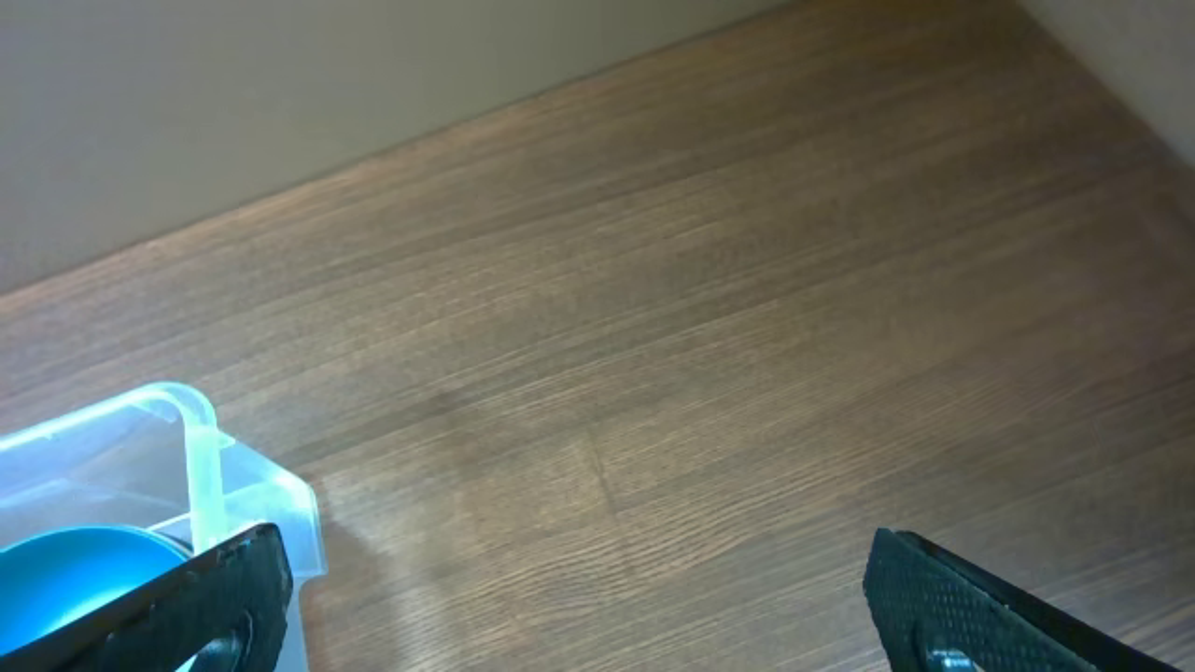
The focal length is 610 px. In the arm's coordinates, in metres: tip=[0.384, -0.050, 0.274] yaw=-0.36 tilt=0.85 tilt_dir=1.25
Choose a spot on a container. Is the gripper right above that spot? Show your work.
Container: pixel (135, 463)
Where the gripper would land: (617, 592)
Offset right in the picture ≈ -0.253 m
Offset up in the picture ≈ 0.060 m
Picture right, in the arm's axes = (cos(yaw), sin(yaw)) = (cos(-0.36), sin(-0.36)) = (0.936, -0.352)
Picture up, in the arm's axes = (-sin(yaw), cos(yaw)) = (0.352, 0.936)
Move = offset right * picture right + offset up * picture up = -0.253 * (0.936, -0.352) + 0.060 * (0.352, 0.936) = (-0.216, 0.145) m
Goal = tip + move = (0.384, -0.050) + (-0.216, 0.145) = (0.168, 0.095) m
Length of the move = sqrt((-0.216)^2 + 0.145^2) = 0.260 m
Lined up (within 0.02 m)? 0.260 >= 0.02, so no
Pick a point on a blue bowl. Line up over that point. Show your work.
Blue bowl: pixel (71, 568)
Where the gripper would land: (617, 592)
Offset right in the picture ≈ -0.300 m
Offset up in the picture ≈ 0.010 m
Picture right, in the arm's axes = (cos(yaw), sin(yaw)) = (cos(-0.36), sin(-0.36)) = (0.936, -0.352)
Picture up, in the arm's axes = (-sin(yaw), cos(yaw)) = (0.352, 0.936)
Move = offset right * picture right + offset up * picture up = -0.300 * (0.936, -0.352) + 0.010 * (0.352, 0.936) = (-0.277, 0.115) m
Goal = tip + move = (0.384, -0.050) + (-0.277, 0.115) = (0.107, 0.065) m
Length of the move = sqrt((-0.277)^2 + 0.115^2) = 0.300 m
Lined up already (within 0.02 m)? 0.300 >= 0.02, so no
